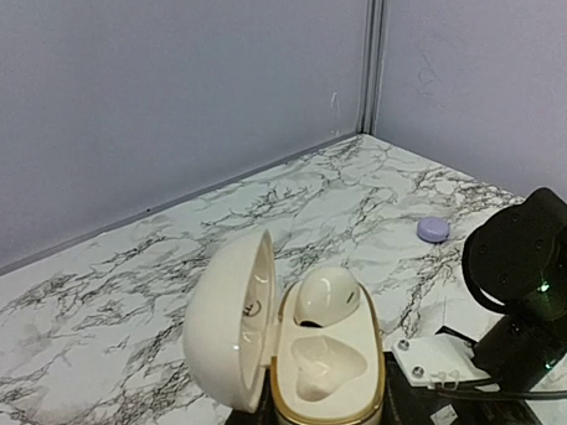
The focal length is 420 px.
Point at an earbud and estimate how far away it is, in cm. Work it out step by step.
Location: (326, 299)
Edge pixels: (297, 297), (359, 297)
Size in the image = 359 - 297 = 62 px
Actual size ≈ 1.5 cm
Distance from the camera = focal length × actual size / size in the image = 420 × 1.5 / 62 = 10.2 cm
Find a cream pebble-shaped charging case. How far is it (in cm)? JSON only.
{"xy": [326, 369], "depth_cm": 7.7}
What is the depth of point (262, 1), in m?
0.673
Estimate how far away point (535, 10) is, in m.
0.652
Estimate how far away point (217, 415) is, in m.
0.332
